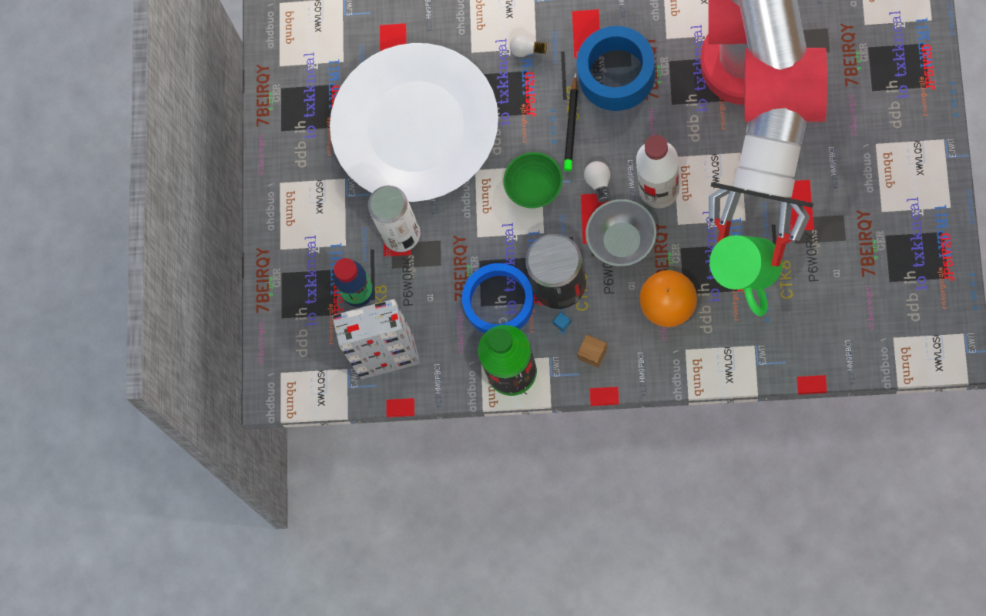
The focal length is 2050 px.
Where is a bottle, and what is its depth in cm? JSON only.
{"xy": [658, 172], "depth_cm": 268.8}
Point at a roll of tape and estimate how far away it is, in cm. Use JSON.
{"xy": [494, 272], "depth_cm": 279.0}
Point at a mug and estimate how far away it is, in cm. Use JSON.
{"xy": [746, 267], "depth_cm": 259.8}
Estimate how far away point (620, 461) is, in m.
3.453
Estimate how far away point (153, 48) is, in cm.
275.4
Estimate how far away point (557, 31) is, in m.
2.899
